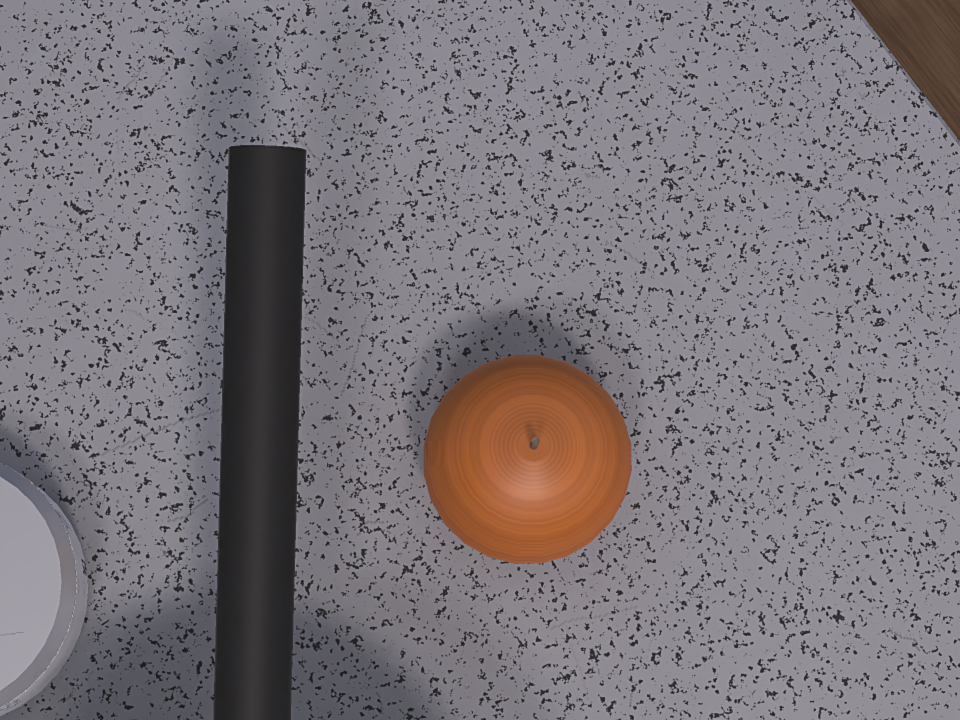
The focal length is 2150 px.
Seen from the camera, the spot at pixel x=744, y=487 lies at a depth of 71 centimeters.
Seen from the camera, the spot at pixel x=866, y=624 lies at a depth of 71 centimeters.
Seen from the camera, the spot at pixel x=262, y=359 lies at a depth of 60 centimeters.
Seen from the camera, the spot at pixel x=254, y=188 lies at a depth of 60 centimeters.
